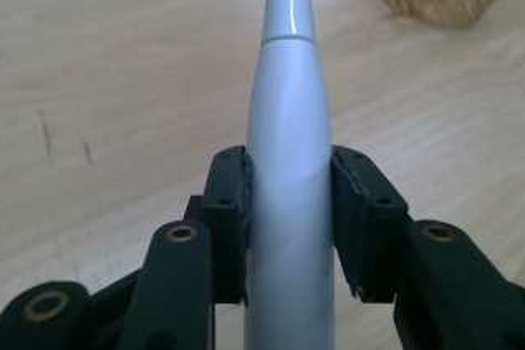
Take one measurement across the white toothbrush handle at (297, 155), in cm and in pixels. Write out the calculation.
Real span ≈ 2.0 cm
Edges: (250, 155), (330, 155)
Span in pixels = 330 - 250 = 80 px
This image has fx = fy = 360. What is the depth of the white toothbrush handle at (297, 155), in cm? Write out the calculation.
Distance from the camera = focal length * real span / span in pixels = 360 * 2.0 / 80 = 9.0 cm
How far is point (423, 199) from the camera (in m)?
0.210
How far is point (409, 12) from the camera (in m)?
0.267
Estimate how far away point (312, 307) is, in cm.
8.6
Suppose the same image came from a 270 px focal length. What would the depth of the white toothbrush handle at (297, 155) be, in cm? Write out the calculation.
Distance from the camera = focal length * real span / span in pixels = 270 * 2.0 / 80 = 6.8 cm
